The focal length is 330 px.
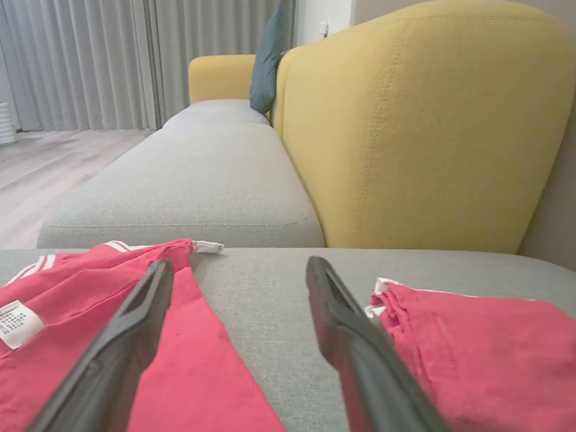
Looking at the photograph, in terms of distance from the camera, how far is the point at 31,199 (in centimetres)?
152.9

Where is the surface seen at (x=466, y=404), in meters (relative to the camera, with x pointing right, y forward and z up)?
(0.095, 0.183, -0.101)

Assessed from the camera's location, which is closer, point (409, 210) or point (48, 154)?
point (409, 210)

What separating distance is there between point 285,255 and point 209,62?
2.629 metres

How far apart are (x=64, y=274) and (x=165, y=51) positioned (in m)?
3.617

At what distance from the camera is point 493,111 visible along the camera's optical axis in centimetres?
50.5

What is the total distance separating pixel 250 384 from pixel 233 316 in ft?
0.256

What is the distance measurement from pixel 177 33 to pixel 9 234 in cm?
280.0

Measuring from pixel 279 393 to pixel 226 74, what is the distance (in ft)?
9.007

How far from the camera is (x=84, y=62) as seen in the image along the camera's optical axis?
3.203 m

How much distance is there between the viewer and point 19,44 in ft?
9.987

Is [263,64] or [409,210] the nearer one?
[409,210]

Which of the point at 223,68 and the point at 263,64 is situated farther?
the point at 223,68

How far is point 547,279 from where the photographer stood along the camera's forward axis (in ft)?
1.446

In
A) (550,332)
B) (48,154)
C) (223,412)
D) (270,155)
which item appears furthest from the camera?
(48,154)

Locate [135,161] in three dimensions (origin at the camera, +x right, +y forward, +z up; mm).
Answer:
(-408, 852, 148)

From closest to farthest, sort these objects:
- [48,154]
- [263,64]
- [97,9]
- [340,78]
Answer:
[340,78] < [263,64] < [48,154] < [97,9]

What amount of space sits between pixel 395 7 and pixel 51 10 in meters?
3.445

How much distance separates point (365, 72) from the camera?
1.745 ft

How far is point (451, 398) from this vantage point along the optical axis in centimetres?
18.6

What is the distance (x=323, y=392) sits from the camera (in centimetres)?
23.0

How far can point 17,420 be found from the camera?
0.146m

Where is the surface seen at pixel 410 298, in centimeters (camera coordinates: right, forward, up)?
(9.1, 26.3, -6.3)
